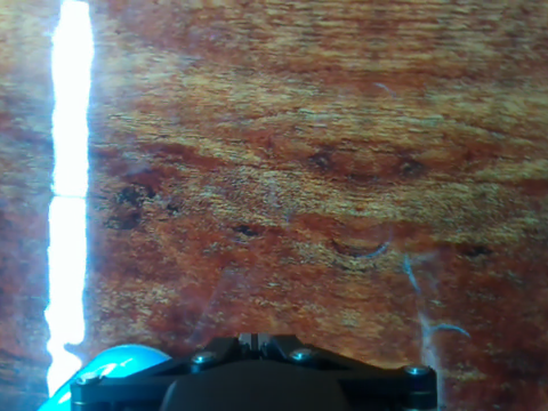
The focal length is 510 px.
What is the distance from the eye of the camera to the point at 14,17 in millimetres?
350

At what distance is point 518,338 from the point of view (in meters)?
0.353

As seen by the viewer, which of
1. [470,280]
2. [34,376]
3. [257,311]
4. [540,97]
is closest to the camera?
[540,97]

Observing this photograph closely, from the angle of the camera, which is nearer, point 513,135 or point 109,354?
point 513,135

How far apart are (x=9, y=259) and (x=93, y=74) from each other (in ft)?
0.528

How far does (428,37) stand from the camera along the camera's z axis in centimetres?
31.4

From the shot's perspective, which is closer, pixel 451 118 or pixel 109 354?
pixel 451 118

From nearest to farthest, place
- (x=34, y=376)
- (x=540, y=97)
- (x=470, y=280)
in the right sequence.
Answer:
1. (x=540, y=97)
2. (x=470, y=280)
3. (x=34, y=376)

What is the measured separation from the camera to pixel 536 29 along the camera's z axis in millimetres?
304

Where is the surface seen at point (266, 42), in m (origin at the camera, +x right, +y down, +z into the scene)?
(-0.005, -0.104, 0.329)

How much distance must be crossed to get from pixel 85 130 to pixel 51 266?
111 mm

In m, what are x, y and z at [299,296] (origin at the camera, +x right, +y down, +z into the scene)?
(0.018, 0.065, 0.369)

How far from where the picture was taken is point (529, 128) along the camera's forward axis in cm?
31.8

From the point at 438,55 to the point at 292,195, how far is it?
0.126 metres

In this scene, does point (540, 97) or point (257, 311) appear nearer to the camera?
point (540, 97)

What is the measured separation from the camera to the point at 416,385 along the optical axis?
0.117m

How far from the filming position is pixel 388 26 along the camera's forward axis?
0.316 metres

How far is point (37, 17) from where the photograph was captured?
1.141ft

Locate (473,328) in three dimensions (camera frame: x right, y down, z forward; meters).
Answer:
(0.135, 0.083, 0.355)

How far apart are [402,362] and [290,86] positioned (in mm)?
208

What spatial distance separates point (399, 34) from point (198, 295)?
0.738 ft

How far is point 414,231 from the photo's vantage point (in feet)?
1.132

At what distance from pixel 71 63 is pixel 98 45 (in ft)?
0.079
